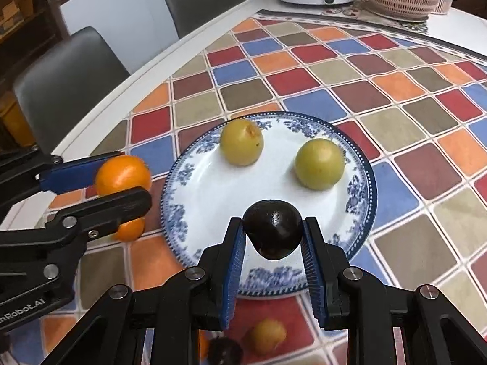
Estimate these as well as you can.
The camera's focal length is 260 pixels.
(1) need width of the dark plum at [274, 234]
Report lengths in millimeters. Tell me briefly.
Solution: The dark plum at [274, 234] is roughly 25 mm across.
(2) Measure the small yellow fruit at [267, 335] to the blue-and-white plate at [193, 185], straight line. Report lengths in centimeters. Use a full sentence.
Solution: Measured point to point, the small yellow fruit at [267, 335] and the blue-and-white plate at [193, 185] are 17.2 cm apart.
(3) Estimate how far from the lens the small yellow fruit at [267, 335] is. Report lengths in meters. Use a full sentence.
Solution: In this image, the depth of the small yellow fruit at [267, 335] is roughly 0.153 m.
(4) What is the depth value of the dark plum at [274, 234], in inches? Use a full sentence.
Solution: The distance from the camera to the dark plum at [274, 234] is 4.2 in.
